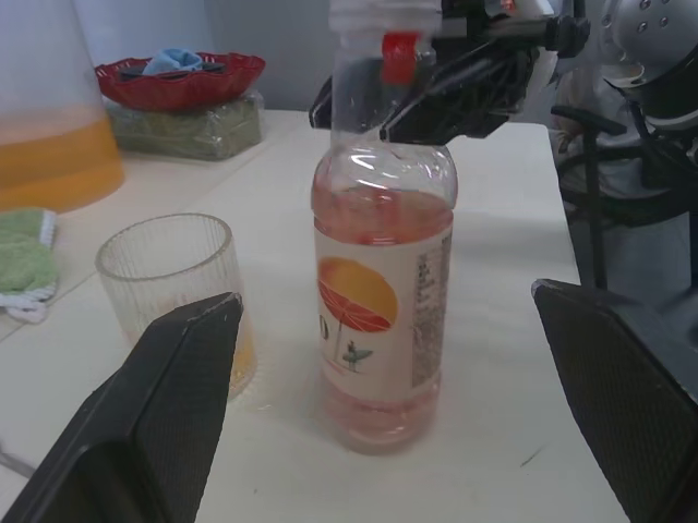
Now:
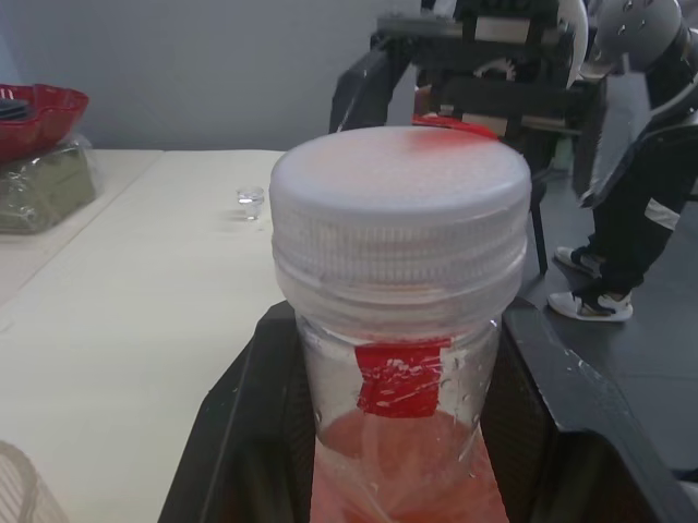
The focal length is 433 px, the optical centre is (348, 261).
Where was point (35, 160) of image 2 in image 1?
[225, 106]
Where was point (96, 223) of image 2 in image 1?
[260, 158]
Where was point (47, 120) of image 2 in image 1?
[237, 75]
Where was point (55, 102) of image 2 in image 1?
[241, 66]
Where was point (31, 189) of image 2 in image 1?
[220, 125]
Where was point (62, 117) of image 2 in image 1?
[247, 74]
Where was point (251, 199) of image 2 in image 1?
hidden
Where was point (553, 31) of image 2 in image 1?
moved
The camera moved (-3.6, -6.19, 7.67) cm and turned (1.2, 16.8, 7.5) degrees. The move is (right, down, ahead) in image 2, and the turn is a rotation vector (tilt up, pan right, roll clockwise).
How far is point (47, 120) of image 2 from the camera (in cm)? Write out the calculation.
Match in image 1: (237, 75)
Lens distortion: small
With the camera's turn undone = (237, 75) rotated by (-1.2, -16.8, -7.5) degrees = (61, 88)
Shift in y = 88 − 120 = -32 px
Pixels from centre = 88 − 261 = -173 px
Depth = (focal length × move down − pixels from centre × move ahead) ÷ shift = (433 × (-6.19) − (-173) × 7.67) ÷ (-32) = (-2680.27 − (-1326.91)) ÷ (-32) = -1353.36 ÷ (-32) = 42.3 cm
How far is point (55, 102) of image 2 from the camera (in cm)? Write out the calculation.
Match in image 1: (241, 66)
Lens distortion: small
With the camera's turn undone = (241, 66) rotated by (-1.2, -16.8, -7.5) degrees = (64, 77)
Shift in y = 77 − 102 = -25 px
Pixels from centre = 77 − 261 = -184 px
Depth = (focal length × move down − pixels from centre × move ahead) ÷ shift = (433 × (-6.19) − (-184) × 7.67) ÷ (-25) = (-2680.27 − (-1411.28)) ÷ (-25) = -1268.99 ÷ (-25) = 50.8 cm
